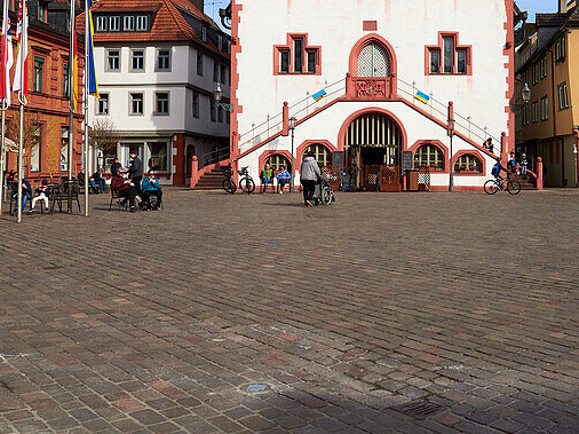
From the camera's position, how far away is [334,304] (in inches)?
301

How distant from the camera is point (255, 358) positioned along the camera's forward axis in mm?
5795

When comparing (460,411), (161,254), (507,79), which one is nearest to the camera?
(460,411)

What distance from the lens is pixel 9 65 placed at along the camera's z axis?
20014mm

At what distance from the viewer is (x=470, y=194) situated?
32.3 metres

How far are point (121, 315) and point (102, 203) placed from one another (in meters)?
21.0

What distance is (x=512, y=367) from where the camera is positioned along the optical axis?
527 cm

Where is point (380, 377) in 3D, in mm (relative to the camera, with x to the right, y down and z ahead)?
(615, 1059, 5209)

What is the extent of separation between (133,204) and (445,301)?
616 inches

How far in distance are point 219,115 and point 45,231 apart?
41.9 m

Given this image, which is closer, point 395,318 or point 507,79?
point 395,318

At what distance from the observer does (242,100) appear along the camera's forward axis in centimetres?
3928

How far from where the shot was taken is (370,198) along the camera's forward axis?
28.6 metres

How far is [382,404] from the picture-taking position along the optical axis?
4.68 m

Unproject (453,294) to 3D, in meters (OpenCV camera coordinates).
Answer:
(1.71, 0.81, 7.94)

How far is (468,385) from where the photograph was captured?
4.93 meters

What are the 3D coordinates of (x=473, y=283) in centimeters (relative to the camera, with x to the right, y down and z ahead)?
(208, 76, 862)

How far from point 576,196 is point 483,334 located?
25.5 metres

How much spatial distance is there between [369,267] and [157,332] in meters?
3.94

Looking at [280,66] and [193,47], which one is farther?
[193,47]

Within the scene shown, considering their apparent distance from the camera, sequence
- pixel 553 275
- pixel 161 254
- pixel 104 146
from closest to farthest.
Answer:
pixel 553 275 < pixel 161 254 < pixel 104 146

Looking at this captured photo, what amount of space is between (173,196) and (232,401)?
27.9 meters

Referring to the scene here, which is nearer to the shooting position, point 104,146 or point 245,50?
point 245,50
